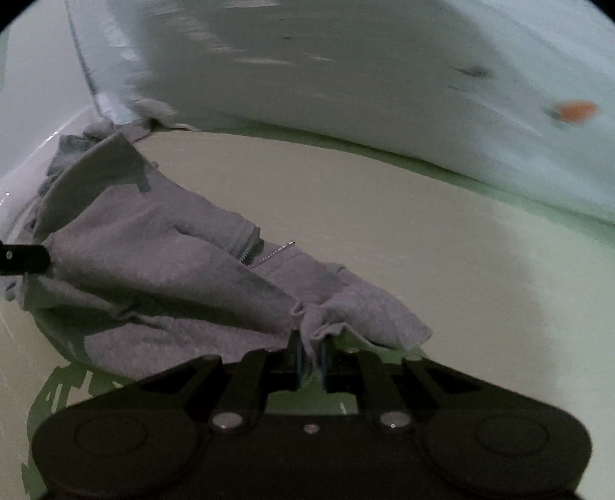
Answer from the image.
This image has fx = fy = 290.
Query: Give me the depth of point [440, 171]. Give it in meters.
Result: 0.317
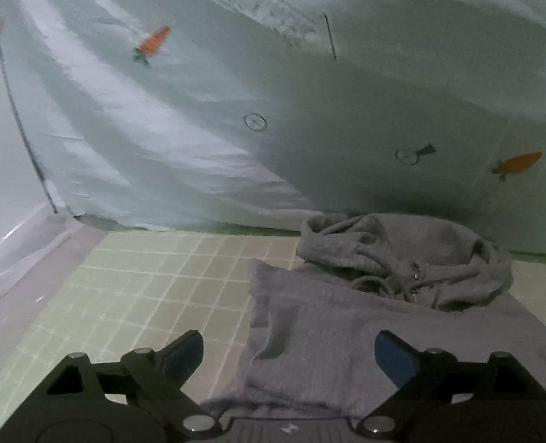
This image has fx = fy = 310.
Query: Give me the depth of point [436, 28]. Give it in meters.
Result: 0.208
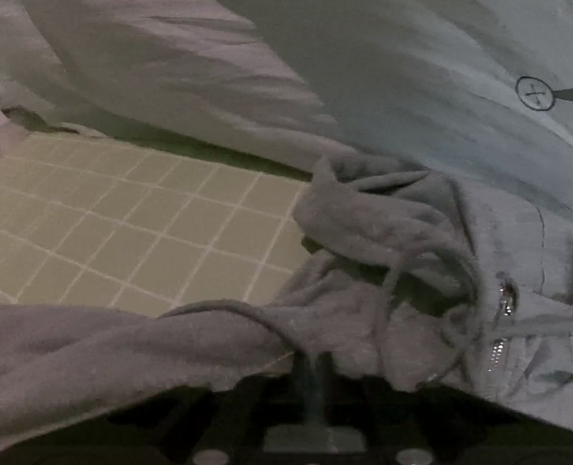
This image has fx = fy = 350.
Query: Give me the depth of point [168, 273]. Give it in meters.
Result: 0.209
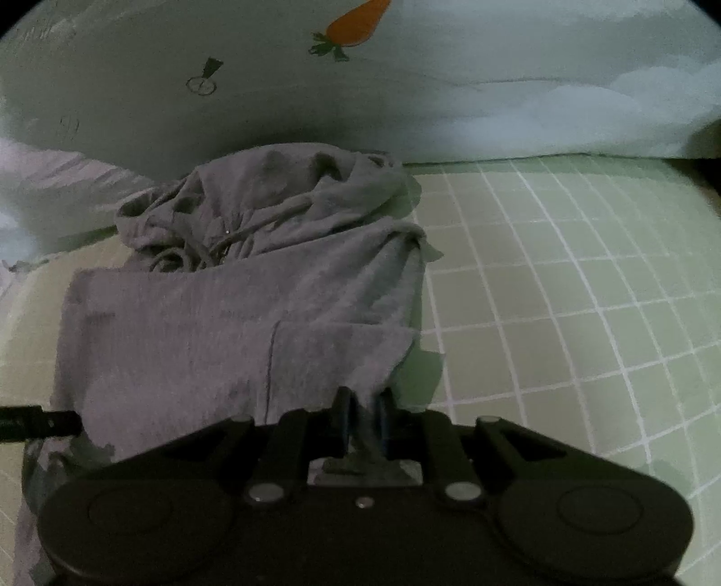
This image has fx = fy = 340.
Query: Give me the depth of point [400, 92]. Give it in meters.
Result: 0.220
